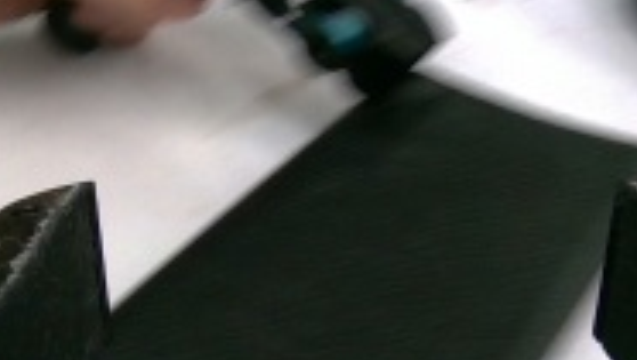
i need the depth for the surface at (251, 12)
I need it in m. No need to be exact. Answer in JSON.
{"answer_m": 0.33}
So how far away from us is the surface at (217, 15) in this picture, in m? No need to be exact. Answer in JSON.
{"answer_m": 0.33}
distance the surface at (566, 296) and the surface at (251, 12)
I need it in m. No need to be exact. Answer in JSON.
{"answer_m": 0.20}
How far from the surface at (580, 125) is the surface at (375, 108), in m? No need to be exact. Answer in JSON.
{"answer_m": 0.07}
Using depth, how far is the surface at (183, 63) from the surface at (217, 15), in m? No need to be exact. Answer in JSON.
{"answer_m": 0.04}
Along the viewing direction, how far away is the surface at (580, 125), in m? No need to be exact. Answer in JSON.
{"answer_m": 0.27}
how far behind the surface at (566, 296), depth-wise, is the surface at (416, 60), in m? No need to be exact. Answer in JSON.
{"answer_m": 0.05}
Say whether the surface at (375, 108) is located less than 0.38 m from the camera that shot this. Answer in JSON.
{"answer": true}
